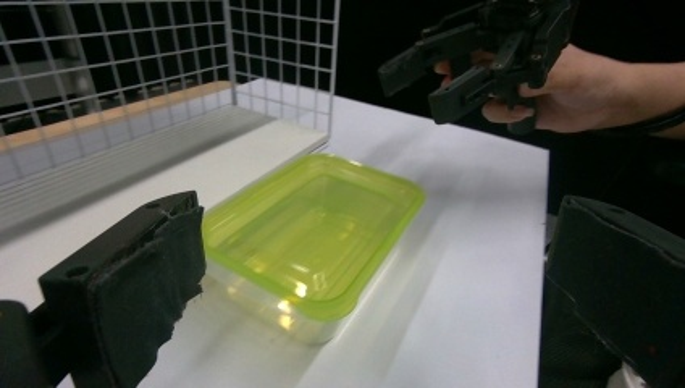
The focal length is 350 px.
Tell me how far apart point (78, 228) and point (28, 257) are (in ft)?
0.110

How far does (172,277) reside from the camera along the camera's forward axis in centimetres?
7.5

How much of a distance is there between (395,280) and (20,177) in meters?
0.316

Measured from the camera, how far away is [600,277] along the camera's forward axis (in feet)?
0.241

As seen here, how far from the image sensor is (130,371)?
0.063 meters

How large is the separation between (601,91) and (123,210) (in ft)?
1.285

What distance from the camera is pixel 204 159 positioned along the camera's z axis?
13.95 inches

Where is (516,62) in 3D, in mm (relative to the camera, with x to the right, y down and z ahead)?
(119, -90, 239)

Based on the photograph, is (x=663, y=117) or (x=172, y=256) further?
(x=663, y=117)

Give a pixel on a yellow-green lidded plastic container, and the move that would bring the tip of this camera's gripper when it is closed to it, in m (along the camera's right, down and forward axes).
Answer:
(315, 235), offset (-0.032, 0.026, 0.178)

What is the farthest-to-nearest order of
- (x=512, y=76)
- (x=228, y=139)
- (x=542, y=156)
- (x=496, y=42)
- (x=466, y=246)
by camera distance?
(x=542, y=156)
(x=228, y=139)
(x=466, y=246)
(x=496, y=42)
(x=512, y=76)

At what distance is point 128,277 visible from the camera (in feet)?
0.203

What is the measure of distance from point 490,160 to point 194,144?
0.356 metres

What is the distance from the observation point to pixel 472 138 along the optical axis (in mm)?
505

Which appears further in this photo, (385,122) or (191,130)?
(385,122)

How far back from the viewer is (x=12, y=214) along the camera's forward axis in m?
0.258

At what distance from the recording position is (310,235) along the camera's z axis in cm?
29.1

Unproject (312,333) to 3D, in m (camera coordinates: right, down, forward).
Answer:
(-0.018, 0.082, 0.205)
